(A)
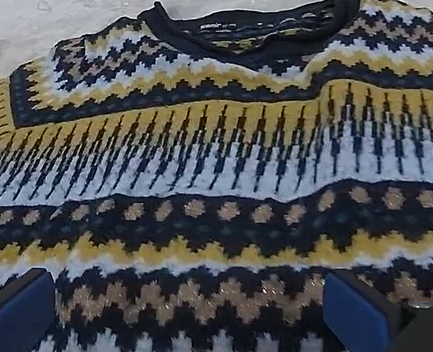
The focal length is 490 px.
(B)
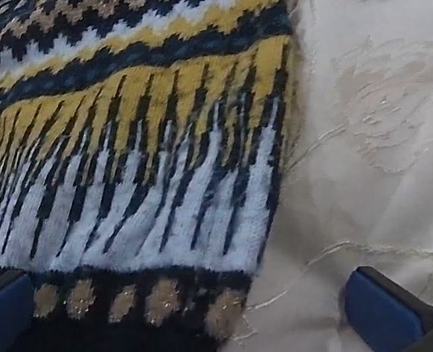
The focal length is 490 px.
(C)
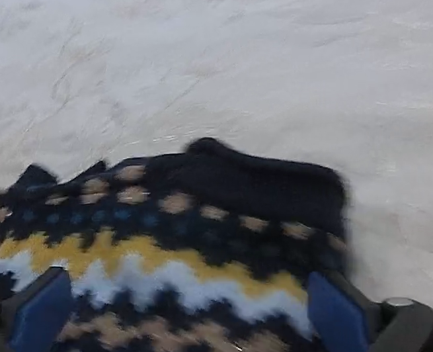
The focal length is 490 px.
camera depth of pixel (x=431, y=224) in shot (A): 196 millimeters.
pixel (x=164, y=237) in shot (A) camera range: 225 millimeters.
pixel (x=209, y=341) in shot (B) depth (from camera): 137 millimeters.
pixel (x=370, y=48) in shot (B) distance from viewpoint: 170 millimeters.
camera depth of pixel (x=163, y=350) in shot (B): 139 millimeters.
